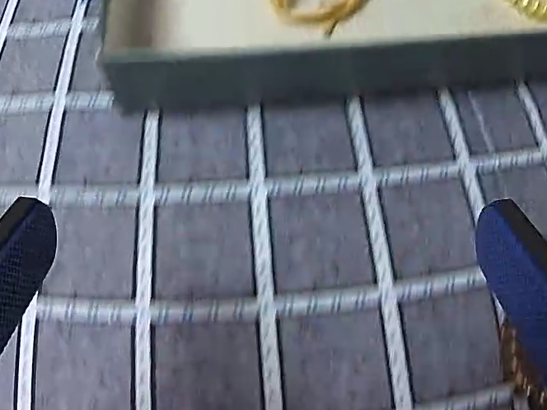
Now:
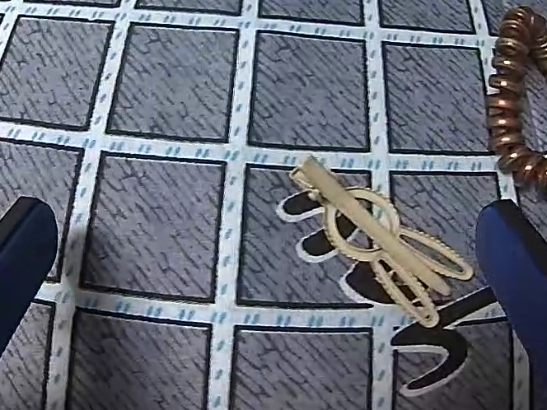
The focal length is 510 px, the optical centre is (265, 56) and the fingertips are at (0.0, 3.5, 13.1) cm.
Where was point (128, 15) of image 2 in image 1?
[146, 313]
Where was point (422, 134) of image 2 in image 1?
[442, 383]
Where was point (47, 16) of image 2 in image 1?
[65, 321]
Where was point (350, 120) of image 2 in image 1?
[376, 386]
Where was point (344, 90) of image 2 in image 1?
[367, 359]
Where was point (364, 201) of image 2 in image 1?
out of view
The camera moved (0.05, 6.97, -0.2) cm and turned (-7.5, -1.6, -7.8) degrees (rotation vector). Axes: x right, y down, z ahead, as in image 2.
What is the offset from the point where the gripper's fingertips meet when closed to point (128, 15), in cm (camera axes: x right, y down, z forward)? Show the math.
In image 1: (146, 313)
Lens distortion: too large to triangulate
Depth by eye ~ 15.8 cm
Right of the camera = (x - centre x) * depth / focal length = (128 - 265) * 15.8 / 510 = -4.2 cm
Down from the camera = (y - centre y) * depth / focal length = (15 - 56) * 15.8 / 510 = -1.3 cm
Offset = (right, down, depth) - fingertips = (-4.2, -1.3, 15.8) - (0.0, 3.5, 13.1) = (-4.2, -4.8, 2.7) cm
Between the fingers? no
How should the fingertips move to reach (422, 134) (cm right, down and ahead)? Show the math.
In image 1: (442, 383)
Lens distortion: too large to triangulate
Depth by eye ~ 14.2 cm
Right of the camera ~ 4.5 cm
Down from the camera ~ 2.3 cm
Offset = (right, down, depth) - fingertips = (4.5, 2.3, 14.2) - (0.0, 3.5, 13.1) = (4.5, -1.2, 1.1) cm
Between the fingers? maybe
